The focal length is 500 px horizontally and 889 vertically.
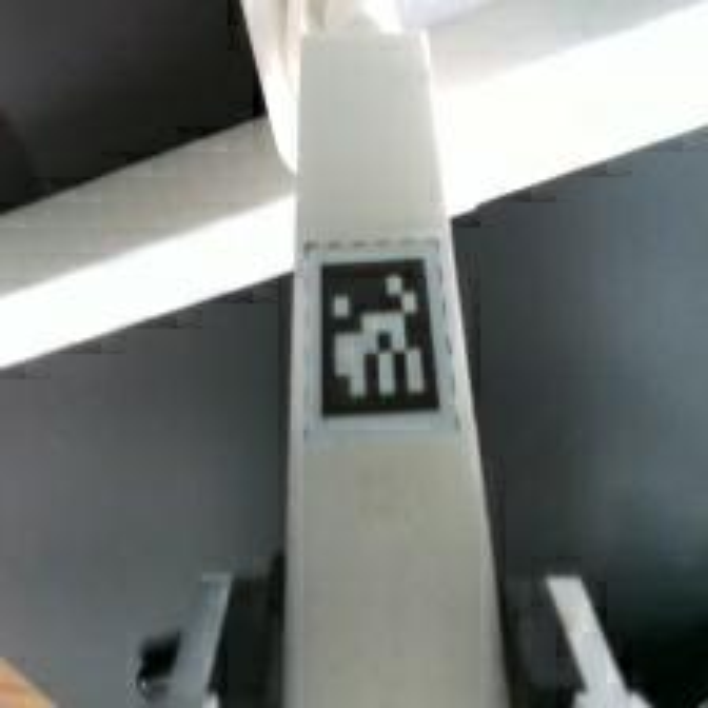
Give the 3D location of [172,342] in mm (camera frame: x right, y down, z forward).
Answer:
(-91, -1, 243)

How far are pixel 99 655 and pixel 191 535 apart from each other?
143 mm

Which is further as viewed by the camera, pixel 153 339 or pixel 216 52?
pixel 153 339

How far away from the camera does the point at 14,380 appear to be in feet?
0.82

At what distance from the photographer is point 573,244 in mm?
230

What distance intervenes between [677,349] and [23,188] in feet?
1.03

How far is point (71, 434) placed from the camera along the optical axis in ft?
0.89

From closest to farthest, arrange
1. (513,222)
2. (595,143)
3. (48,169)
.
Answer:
(595,143) < (48,169) < (513,222)

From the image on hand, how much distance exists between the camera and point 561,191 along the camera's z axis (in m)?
0.21

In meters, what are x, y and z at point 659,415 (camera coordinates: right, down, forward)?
(0.177, 0.022, 0.295)

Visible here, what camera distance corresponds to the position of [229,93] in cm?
18.5

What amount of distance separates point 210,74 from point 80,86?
4.7cm

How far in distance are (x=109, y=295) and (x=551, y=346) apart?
0.21 metres

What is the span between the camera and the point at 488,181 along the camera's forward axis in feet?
0.58

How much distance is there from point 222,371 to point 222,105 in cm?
9.1

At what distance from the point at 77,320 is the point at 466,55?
152mm

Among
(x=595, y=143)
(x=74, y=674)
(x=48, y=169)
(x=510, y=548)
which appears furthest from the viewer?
(x=74, y=674)

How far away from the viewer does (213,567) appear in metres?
0.35

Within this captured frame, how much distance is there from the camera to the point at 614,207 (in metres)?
0.22

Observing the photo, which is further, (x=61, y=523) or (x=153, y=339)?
(x=61, y=523)

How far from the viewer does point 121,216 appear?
18.5 cm

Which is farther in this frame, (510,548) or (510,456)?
(510,548)

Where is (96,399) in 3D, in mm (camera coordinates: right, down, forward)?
(-136, 15, 259)
